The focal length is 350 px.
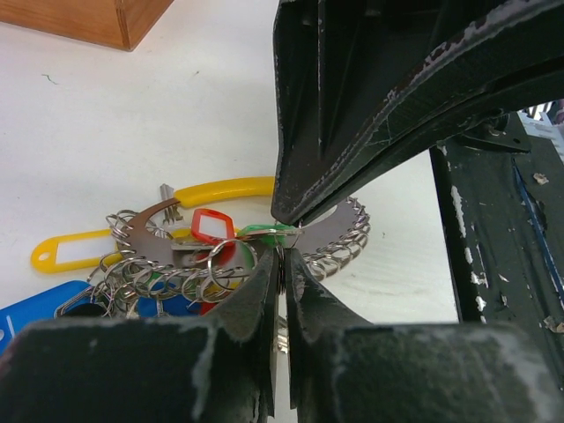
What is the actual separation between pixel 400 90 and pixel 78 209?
7.60 inches

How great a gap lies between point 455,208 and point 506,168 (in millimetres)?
76

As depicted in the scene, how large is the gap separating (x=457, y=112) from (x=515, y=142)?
261mm

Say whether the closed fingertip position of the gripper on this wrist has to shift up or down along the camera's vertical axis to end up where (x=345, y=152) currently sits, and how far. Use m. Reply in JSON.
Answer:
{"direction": "up", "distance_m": 0.037}

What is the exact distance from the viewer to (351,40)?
107 millimetres

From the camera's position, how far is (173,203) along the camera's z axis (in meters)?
0.207

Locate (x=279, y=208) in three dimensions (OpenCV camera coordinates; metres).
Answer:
(-0.003, -0.001, 0.136)

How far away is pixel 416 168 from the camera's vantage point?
0.270 meters

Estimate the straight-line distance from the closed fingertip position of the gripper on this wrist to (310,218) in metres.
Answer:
0.025

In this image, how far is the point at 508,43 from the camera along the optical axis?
6.5cm

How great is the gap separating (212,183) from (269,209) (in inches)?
1.56

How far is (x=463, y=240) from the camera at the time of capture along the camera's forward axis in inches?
9.21

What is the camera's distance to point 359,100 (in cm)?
10.5

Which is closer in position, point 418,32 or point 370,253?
point 418,32

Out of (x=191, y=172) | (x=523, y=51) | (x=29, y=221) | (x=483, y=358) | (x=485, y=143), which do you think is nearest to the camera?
(x=483, y=358)

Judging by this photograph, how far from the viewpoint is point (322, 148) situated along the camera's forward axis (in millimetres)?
117

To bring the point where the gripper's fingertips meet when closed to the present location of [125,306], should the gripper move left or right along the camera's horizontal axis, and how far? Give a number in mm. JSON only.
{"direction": "left", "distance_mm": 73}

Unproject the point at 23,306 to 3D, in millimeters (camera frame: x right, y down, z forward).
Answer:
(-125, 45, 161)

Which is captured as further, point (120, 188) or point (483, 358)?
point (120, 188)

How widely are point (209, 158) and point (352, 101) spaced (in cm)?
15.2

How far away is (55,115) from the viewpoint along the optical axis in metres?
0.240

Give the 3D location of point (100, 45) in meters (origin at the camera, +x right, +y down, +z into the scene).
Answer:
(-0.161, -0.143, 0.294)

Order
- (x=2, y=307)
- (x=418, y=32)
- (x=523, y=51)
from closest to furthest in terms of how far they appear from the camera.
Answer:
(x=523, y=51)
(x=418, y=32)
(x=2, y=307)

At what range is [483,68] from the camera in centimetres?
7.3

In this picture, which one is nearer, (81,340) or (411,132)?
(81,340)

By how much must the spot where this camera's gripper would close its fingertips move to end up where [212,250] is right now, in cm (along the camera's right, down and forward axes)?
(-3.1, -0.1, 0.7)

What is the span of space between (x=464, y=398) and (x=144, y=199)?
0.211 metres
